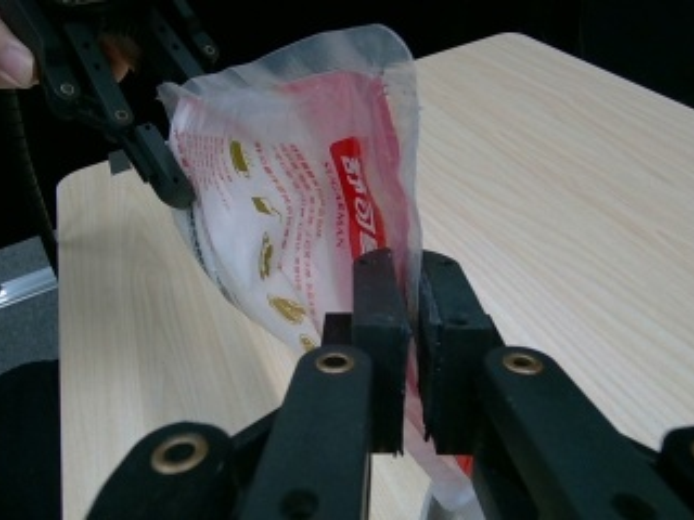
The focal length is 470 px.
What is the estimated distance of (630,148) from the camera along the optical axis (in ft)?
1.371

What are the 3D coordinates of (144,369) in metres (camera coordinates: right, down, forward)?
(-0.136, 0.073, 0.319)

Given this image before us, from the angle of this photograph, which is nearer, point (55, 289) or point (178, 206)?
point (178, 206)

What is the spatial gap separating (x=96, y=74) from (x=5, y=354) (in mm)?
1212

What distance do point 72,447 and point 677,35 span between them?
1.633 meters

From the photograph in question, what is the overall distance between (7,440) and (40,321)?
98.2 centimetres

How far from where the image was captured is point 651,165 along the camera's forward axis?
0.398 metres

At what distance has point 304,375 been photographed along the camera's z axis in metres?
0.067

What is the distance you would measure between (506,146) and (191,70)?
1.010 feet

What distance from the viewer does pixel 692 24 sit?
123.7 centimetres

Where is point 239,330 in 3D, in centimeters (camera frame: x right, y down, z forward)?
(-7.5, 4.9, 33.1)

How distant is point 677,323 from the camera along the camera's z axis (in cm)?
28.9

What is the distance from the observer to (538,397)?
0.201 ft

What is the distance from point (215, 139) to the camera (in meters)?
0.191

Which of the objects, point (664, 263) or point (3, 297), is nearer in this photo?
point (664, 263)

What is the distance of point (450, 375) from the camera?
0.077 metres

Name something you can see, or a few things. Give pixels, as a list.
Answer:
- pouch [283, 185]

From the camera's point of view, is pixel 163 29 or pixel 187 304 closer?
pixel 163 29
